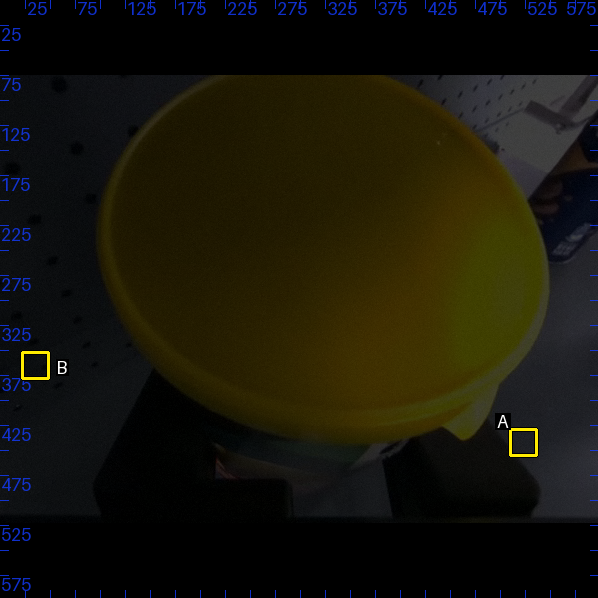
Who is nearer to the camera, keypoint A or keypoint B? Keypoint B
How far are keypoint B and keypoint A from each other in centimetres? Approximately 32.2 cm
